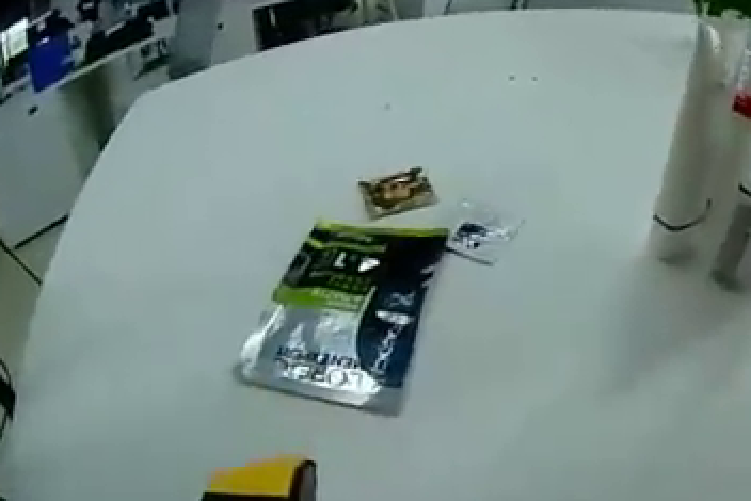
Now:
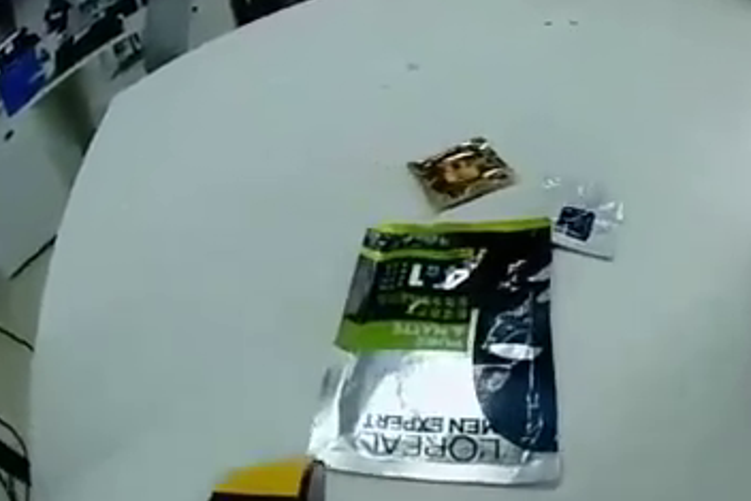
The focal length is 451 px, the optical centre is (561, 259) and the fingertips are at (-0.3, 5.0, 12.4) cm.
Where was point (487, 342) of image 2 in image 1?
[375, 309]
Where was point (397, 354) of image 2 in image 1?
[311, 310]
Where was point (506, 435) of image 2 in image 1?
[368, 372]
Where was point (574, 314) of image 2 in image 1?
[451, 302]
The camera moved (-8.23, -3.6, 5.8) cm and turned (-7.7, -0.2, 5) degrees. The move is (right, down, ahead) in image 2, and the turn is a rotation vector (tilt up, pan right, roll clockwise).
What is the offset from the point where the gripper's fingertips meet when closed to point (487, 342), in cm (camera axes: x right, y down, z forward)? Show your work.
In image 1: (375, 309)
Lens distortion: too large to triangulate
Depth by eye ≈ 22.4 cm
Right of the camera = (x − centre x) × depth / focal length = (487 − 561) × 22.4 / 451 = -3.7 cm
Down from the camera = (y − centre y) × depth / focal length = (342 − 259) × 22.4 / 451 = 4.1 cm
From the fingertips = (right, down, depth) − fingertips = (-3.7, 4.1, 22.4) − (-0.3, 5.0, 12.4) = (-3.4, -0.9, 10.0) cm
Between the fingers? no
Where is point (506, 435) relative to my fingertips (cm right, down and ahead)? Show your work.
In image 1: (368, 372)
Lens distortion: too large to triangulate
Depth by eye ≈ 19.3 cm
Right of the camera ≈ -2.5 cm
Down from the camera ≈ 8.0 cm
From the fingertips = (right, down, depth) − fingertips = (-2.5, 8.0, 19.3) − (-0.3, 5.0, 12.4) = (-2.2, 3.0, 6.9) cm
Between the fingers? no
